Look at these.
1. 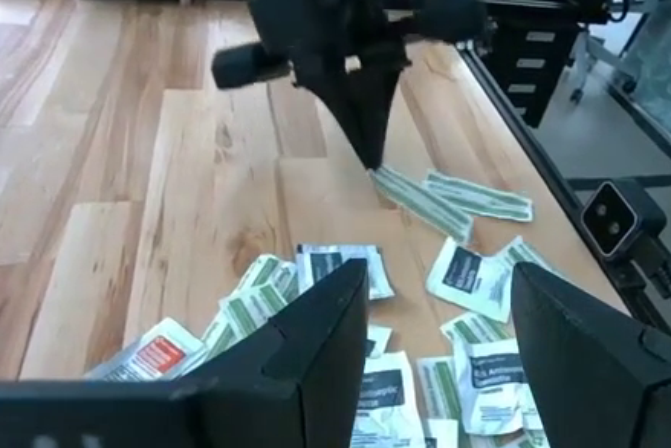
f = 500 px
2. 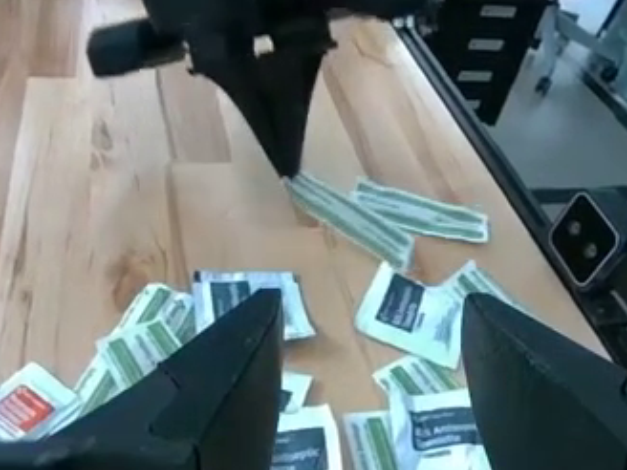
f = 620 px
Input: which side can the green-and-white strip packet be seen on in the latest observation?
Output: Right
